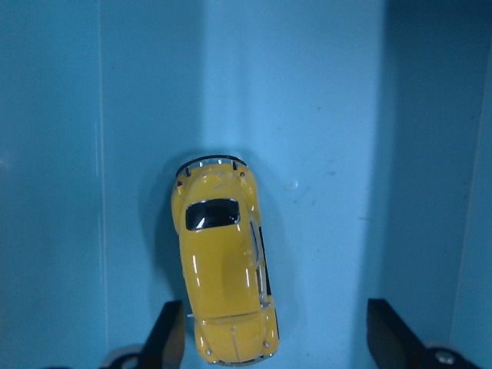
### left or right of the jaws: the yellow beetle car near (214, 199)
left

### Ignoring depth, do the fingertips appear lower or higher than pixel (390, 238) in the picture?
Lower

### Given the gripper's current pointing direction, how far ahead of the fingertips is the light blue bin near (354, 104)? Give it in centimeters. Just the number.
5.0

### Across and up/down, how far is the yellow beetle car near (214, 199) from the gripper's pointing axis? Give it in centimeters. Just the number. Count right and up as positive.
[-2.9, 4.9]

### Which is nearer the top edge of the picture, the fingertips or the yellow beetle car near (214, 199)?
The yellow beetle car near (214, 199)

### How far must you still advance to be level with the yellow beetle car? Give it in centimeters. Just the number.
2.4

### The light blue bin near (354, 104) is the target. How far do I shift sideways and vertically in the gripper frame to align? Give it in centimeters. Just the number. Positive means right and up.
[4.8, 10.0]

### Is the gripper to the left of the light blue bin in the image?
Yep

